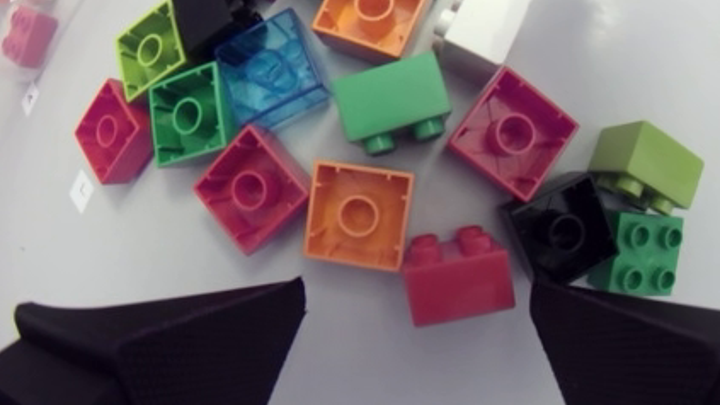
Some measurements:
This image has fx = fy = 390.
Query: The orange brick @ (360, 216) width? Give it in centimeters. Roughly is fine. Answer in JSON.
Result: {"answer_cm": 3}
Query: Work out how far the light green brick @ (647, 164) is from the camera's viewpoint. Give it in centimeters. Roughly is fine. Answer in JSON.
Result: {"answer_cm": 11}
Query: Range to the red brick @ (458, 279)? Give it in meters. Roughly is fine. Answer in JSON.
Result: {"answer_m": 0.11}
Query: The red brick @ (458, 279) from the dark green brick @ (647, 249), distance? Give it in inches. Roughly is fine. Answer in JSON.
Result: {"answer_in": 3}
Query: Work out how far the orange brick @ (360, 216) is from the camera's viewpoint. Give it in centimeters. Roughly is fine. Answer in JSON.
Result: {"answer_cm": 12}
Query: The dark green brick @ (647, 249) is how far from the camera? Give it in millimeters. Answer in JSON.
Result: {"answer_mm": 123}
